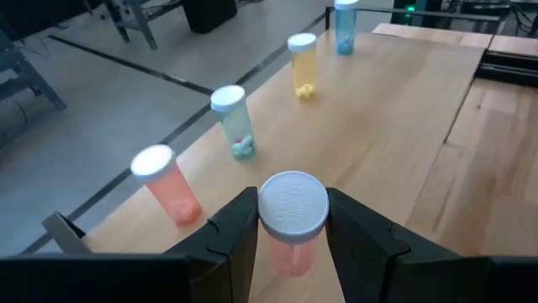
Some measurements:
Query: With columns numbered from the right edge, is the column shift that would bring the orange bottle at (154, 164) to the centre positive or negative?
Result: negative
Query: Is the sign of range_to(the orange bottle at (154, 164)) minus range_to(the white cap at (292, 197)) positive or negative?
Result: positive
Query: Pulled directly away from the camera, would the orange bottle at (154, 164) lead the way ahead of the yellow bottle at (301, 41)?
Result: no
Query: If the image is revealed gradually from the bottom up, which of the white cap at (292, 197) or the blue bottle at (345, 13) appears last?
Result: the blue bottle
Query: Of the orange bottle at (154, 164) or the white cap at (292, 197), which would a right-moving sweep hit last?
Result: the white cap
